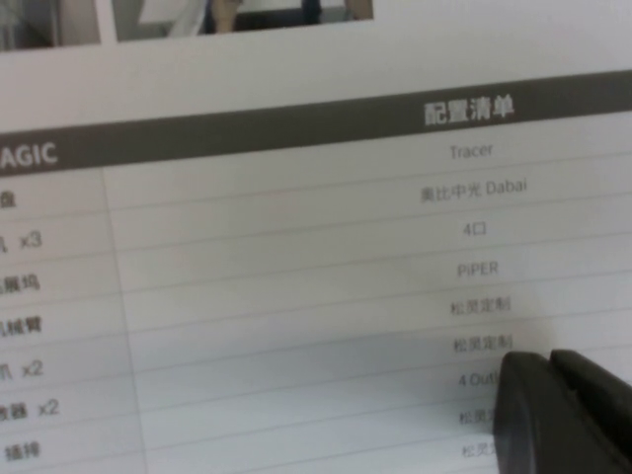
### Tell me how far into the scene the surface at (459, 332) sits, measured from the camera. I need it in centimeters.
Approximately 13.0 centimeters.

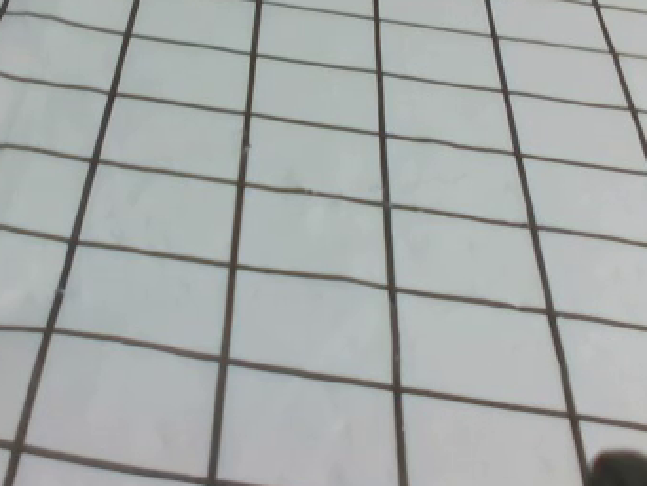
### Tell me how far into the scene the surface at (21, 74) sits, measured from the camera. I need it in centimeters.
Approximately 39.4 centimeters.

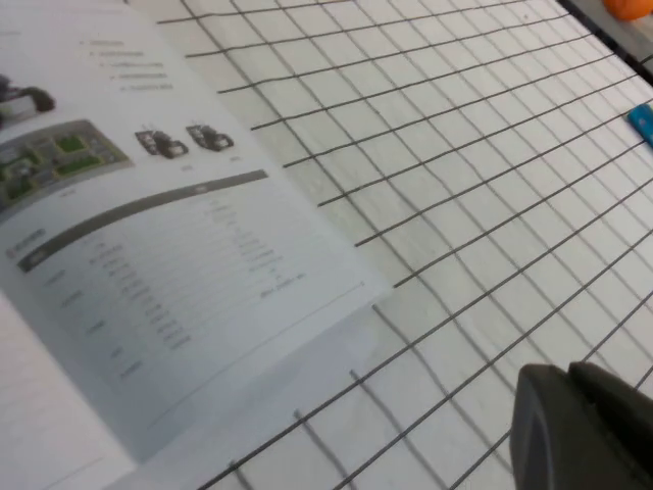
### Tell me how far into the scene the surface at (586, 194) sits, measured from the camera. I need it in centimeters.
Approximately 57.4 centimeters.

